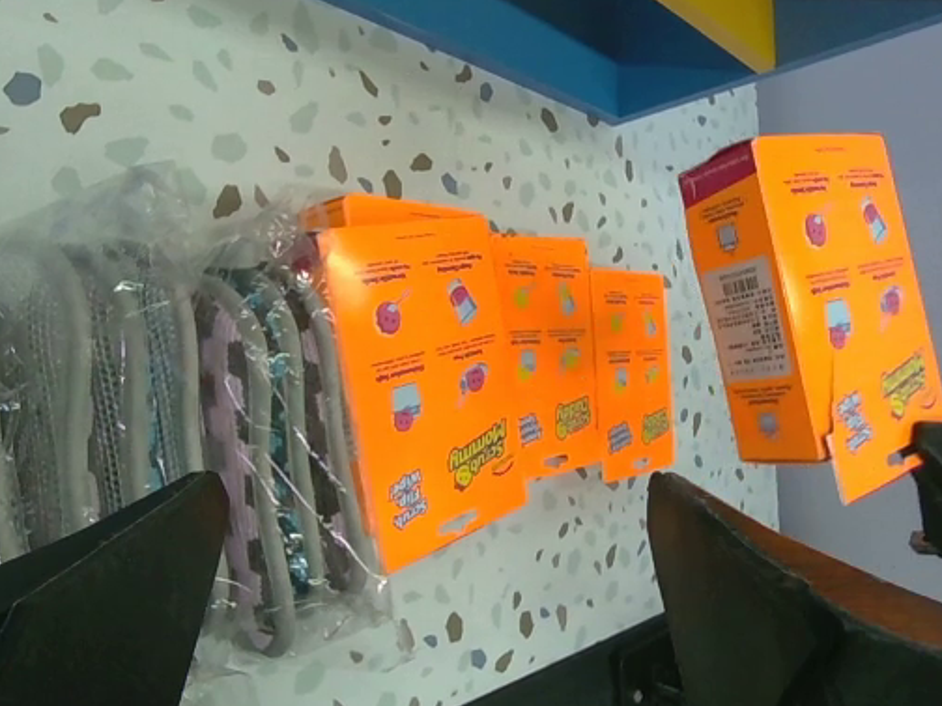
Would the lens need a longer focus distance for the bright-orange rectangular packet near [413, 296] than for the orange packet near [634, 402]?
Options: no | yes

no

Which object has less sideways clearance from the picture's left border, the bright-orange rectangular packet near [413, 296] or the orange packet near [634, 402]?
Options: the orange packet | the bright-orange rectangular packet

the bright-orange rectangular packet

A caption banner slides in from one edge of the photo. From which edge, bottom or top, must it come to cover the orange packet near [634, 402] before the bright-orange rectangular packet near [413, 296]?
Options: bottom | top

bottom

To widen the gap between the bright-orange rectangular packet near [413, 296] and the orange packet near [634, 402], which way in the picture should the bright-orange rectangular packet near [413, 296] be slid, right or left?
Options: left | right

left

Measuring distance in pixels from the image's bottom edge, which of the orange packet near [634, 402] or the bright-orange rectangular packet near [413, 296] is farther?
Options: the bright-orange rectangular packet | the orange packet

the bright-orange rectangular packet

